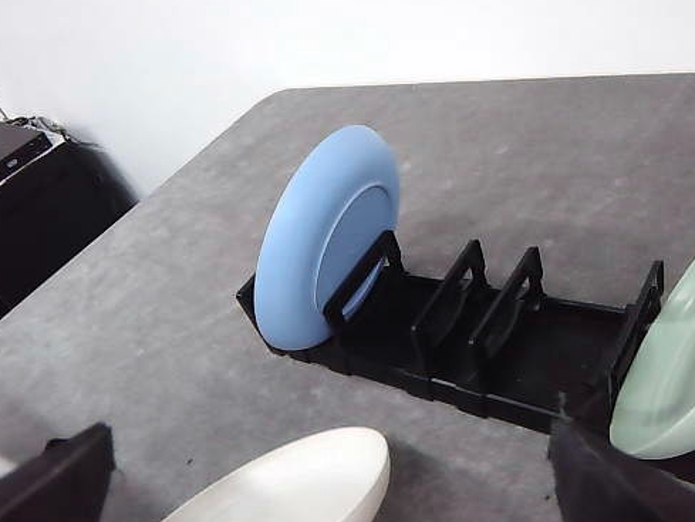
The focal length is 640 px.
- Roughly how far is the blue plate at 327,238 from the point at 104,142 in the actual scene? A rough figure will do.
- The distance is about 55 inches.
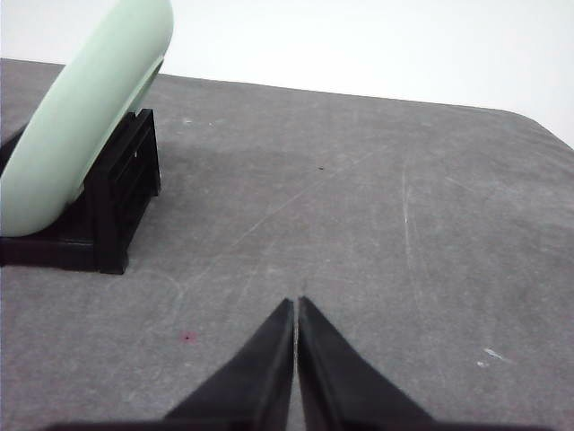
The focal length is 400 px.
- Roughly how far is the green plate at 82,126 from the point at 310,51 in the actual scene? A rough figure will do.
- The distance is about 20 inches.
